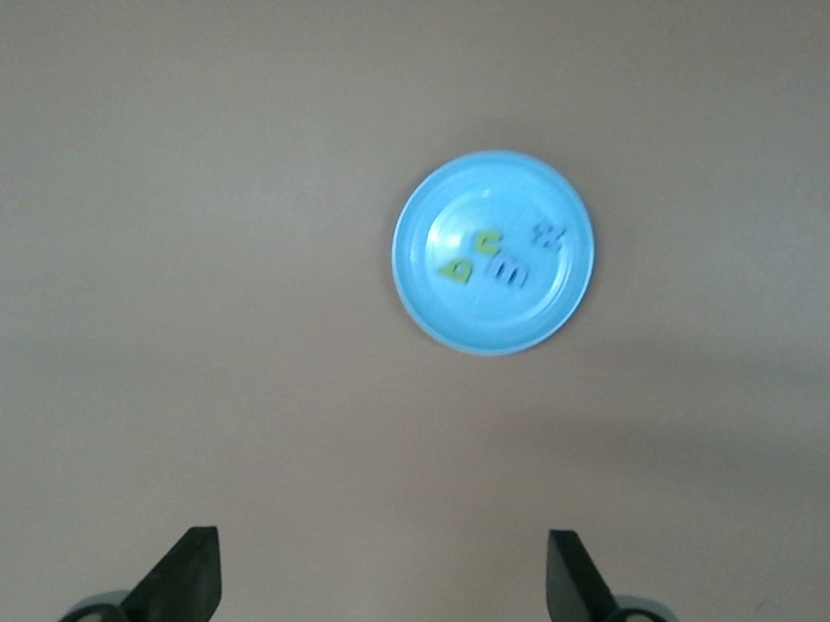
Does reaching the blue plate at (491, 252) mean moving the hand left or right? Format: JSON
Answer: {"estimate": "right"}
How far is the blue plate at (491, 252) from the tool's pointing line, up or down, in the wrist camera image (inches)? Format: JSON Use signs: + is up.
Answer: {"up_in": 5}
